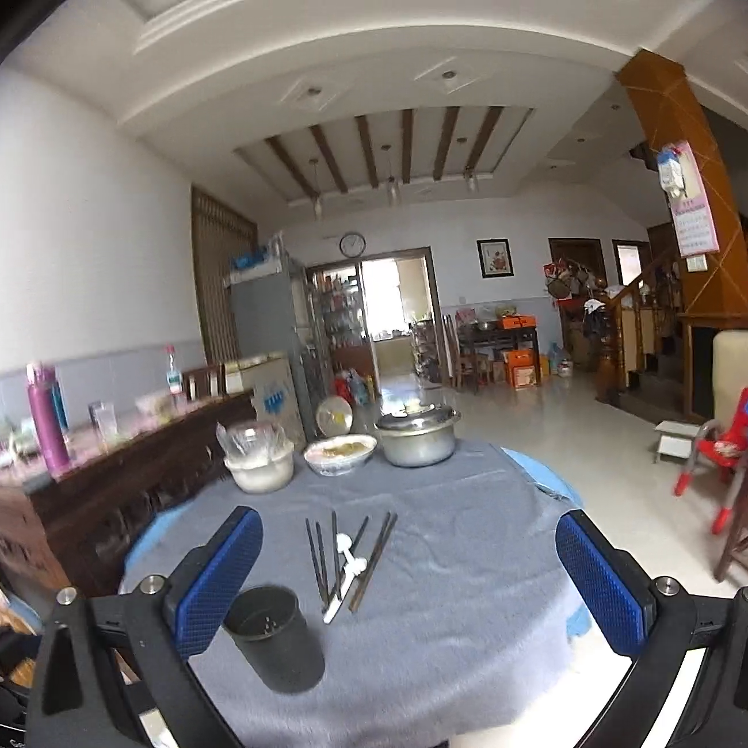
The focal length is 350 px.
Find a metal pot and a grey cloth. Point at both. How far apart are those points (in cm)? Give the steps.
Metal pot: pixel (418, 437), depth ≈ 79.0 cm
Grey cloth: pixel (456, 637), depth ≈ 32.8 cm
Offset in the image plane ≈ 18.7 cm
Depth offset = 79.0 − 32.8 = 46.2 cm
Total distance = √(offset in the image plane² + depth offset²) = √(18.7² + 46.2²) = 49.8 cm
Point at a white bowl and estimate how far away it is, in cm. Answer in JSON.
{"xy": [255, 479], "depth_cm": 76.1}
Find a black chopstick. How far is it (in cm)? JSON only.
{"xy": [321, 590], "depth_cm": 43.5}
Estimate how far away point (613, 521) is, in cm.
135.1
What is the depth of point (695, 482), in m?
1.392
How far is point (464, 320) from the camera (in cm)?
483.2
